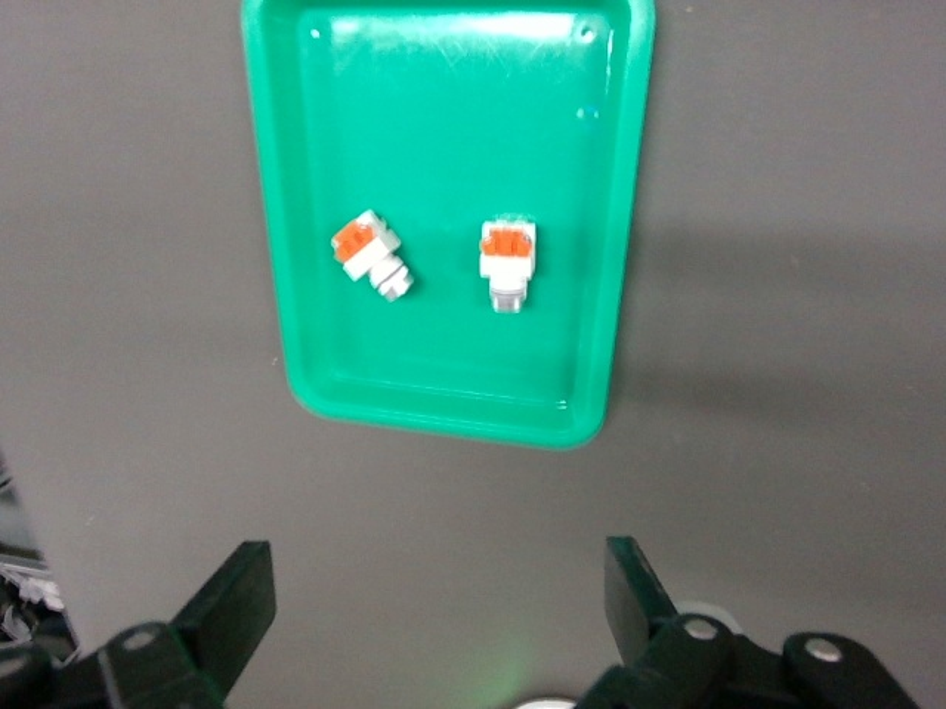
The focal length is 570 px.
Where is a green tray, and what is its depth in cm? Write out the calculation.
Position in the image: (441, 117)
Endpoints: (268, 223), (628, 223)
Apparent size = 628 - 268 = 360 px
True size ≈ 26.2 cm
Distance from the camera = focal length · true size / apparent size = 570 · 26.2 / 360 = 41.5 cm
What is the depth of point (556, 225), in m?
0.41
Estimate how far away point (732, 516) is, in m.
0.48
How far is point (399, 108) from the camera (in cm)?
40.4
